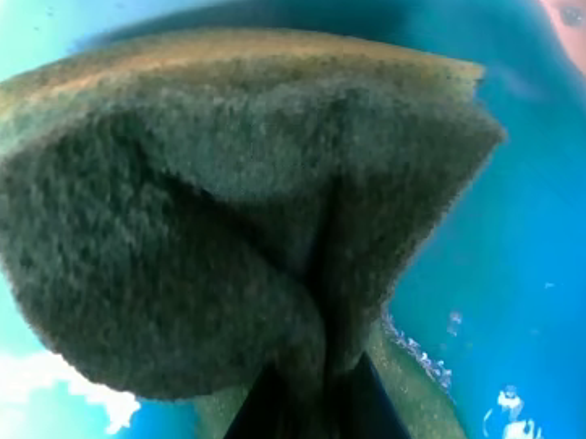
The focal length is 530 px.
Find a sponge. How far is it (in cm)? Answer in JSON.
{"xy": [229, 169], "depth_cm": 8.7}
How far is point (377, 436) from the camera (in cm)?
6.4
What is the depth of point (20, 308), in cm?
8.8
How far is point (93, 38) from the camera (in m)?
0.092
